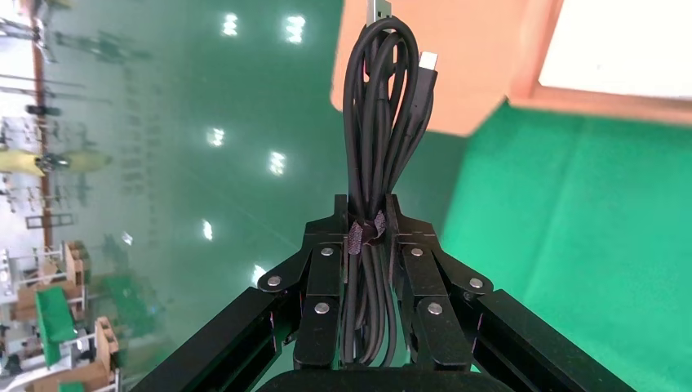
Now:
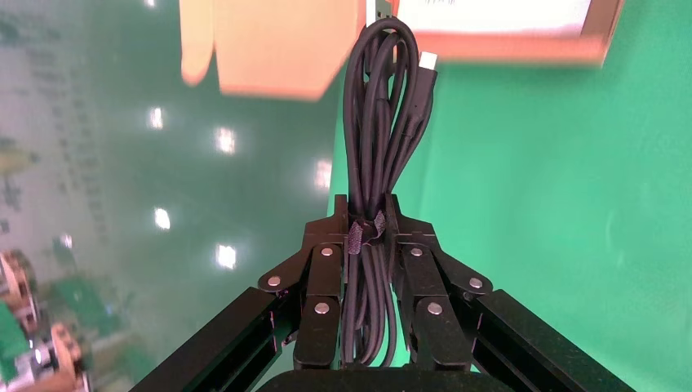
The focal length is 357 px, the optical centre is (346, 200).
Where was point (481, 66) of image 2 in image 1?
[628, 117]
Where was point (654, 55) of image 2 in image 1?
out of view
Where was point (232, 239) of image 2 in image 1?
hidden
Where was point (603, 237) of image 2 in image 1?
out of view
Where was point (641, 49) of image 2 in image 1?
out of view
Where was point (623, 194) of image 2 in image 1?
out of view
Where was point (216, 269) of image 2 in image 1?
hidden
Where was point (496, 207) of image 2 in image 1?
[630, 245]
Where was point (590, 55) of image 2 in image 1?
out of view
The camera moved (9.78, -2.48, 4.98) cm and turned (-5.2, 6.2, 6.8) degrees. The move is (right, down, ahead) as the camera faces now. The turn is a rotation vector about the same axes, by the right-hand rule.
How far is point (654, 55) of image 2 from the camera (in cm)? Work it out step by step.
Same point in image 1: out of view, so can't triangulate
Estimated depth: about 22.1 cm
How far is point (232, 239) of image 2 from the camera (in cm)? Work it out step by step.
Same point in image 1: hidden, so can't triangulate
Estimated depth: about 52.2 cm
